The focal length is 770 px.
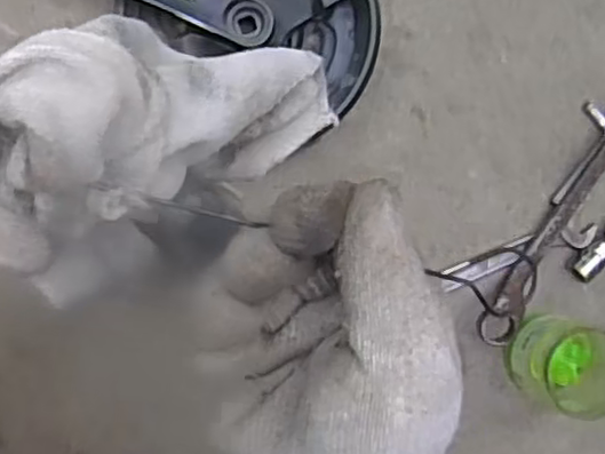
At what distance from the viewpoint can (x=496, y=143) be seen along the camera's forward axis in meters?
0.590

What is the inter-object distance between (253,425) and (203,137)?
0.105 metres

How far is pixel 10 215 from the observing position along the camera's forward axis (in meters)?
0.238

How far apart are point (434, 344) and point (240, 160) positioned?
111 mm

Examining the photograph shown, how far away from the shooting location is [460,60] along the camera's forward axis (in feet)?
1.902

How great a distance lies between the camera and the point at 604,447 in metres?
0.617

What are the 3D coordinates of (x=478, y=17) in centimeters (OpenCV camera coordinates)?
(13.2, -15.9, 58.0)

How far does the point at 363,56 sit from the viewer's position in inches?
21.13

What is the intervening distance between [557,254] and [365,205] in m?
0.376

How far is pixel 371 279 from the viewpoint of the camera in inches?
10.41

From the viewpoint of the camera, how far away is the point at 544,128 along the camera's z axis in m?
0.594

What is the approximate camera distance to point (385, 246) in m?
0.267

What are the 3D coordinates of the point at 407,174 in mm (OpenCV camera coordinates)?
(77, -41, 581)

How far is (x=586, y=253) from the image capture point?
59.5 cm

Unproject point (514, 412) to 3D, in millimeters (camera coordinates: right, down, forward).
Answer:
(155, 135, 599)

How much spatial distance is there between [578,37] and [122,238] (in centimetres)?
45.1
